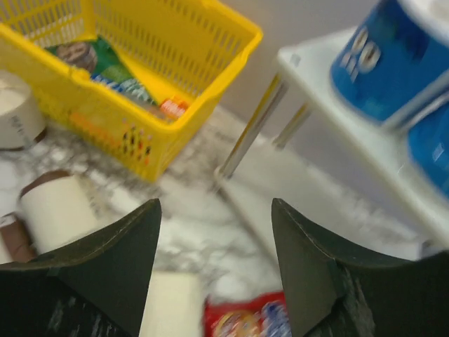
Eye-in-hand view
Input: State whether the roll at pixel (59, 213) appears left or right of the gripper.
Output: Left.
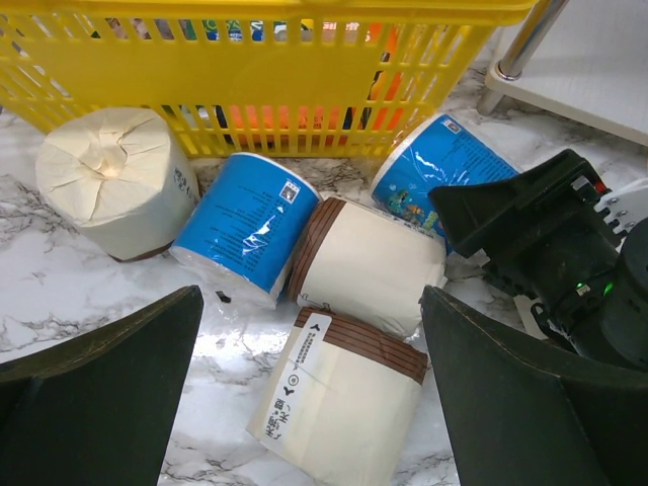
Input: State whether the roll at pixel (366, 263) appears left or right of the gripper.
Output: Right.
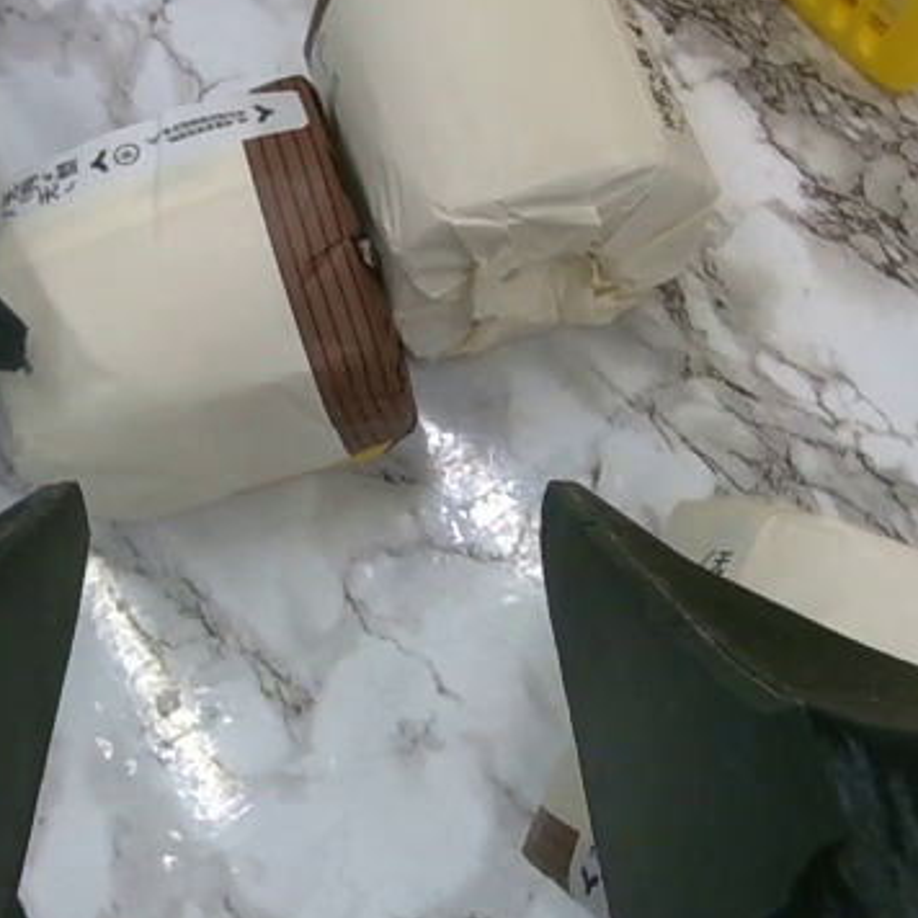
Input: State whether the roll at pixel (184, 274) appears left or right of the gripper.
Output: Left.
